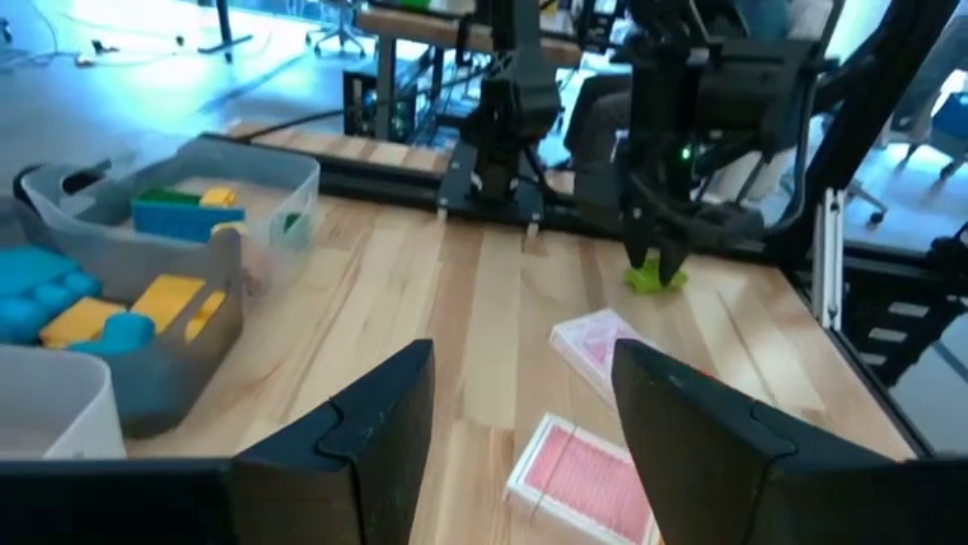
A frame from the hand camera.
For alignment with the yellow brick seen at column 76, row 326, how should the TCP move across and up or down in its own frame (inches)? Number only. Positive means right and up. (-11.1, -3.3)
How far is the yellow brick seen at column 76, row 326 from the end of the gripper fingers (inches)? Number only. 13.8
